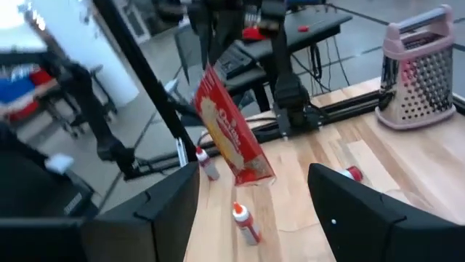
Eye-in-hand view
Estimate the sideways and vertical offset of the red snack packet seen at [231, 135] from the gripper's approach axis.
Left by 1.3 cm; down by 5.9 cm
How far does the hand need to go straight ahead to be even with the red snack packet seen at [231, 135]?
19.7 cm
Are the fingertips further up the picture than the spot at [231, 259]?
Yes
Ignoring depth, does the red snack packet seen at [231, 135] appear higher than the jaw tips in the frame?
Yes
